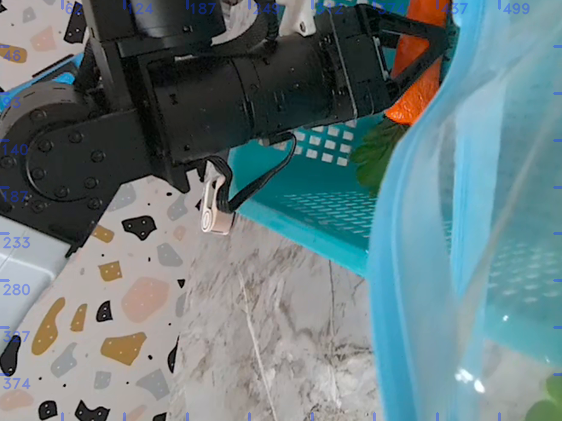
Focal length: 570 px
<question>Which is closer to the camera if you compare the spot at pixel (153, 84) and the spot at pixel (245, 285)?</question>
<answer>the spot at pixel (153, 84)</answer>
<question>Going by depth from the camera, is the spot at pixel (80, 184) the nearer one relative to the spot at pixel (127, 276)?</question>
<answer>yes</answer>
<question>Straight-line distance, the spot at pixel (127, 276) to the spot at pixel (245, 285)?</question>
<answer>roughly 0.250 m</answer>
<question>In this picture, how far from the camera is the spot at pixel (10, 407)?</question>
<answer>roughly 0.793 m</answer>
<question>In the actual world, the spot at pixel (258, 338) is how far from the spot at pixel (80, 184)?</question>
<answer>roughly 0.331 m</answer>
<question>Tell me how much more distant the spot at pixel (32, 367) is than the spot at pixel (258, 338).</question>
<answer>roughly 0.196 m</answer>
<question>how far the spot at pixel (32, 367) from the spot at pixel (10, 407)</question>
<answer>roughly 0.046 m</answer>
